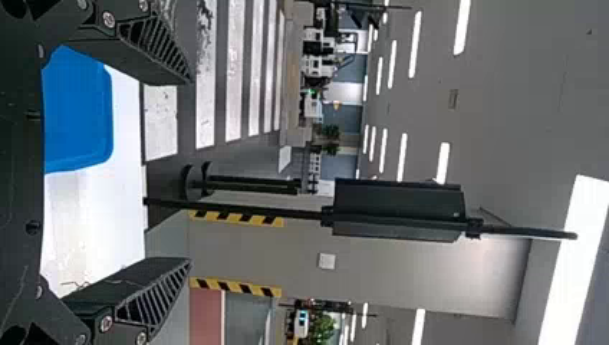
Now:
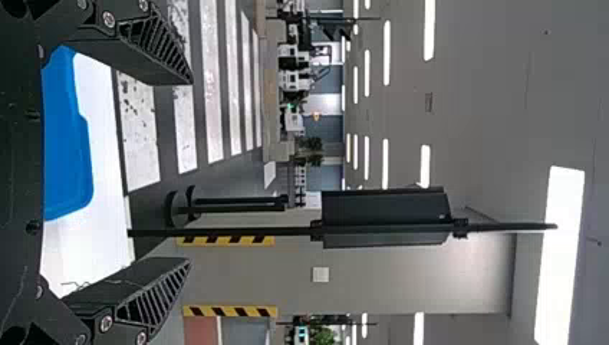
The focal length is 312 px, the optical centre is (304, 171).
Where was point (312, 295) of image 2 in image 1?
[316, 280]
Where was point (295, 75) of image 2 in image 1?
[318, 61]
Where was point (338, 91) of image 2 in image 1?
[360, 80]
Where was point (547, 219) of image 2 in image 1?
[567, 227]
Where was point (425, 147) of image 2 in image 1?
[445, 144]
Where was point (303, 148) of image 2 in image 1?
[320, 136]
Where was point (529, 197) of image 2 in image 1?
[549, 204]
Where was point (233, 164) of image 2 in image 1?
[249, 145]
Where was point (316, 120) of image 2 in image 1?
[336, 108]
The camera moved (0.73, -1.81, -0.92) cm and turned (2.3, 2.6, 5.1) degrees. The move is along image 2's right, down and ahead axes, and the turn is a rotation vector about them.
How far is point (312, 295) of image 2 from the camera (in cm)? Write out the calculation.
Same point in image 1: (316, 280)
Lens distortion: small
Without the rotation = (316, 280) rotated by (-2.3, -2.6, -5.1) degrees = (312, 293)
Parallax in y = 293 - 295 = -2 px, too small to triangulate
Depth ≈ 253.2 cm
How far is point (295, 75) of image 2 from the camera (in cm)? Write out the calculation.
Same point in image 1: (318, 61)
Lens distortion: small
Without the rotation = (318, 61) rotated by (-2.3, -2.6, -5.1) degrees = (295, 75)
Parallax in x = 295 - 295 = 0 px, too small to triangulate
Depth ≈ 968.4 cm
